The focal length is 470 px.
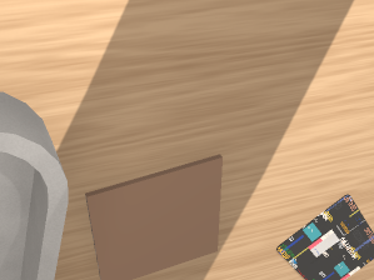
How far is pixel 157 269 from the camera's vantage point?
26.1 centimetres

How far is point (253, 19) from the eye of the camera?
0.200 metres

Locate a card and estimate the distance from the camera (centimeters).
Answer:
(331, 247), 32.7 centimeters

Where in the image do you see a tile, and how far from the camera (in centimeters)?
(155, 220), 23.8 centimeters

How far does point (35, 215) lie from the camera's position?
18.8cm

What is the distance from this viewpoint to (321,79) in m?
0.237

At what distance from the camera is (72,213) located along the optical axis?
0.706 ft

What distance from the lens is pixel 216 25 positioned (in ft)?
0.636
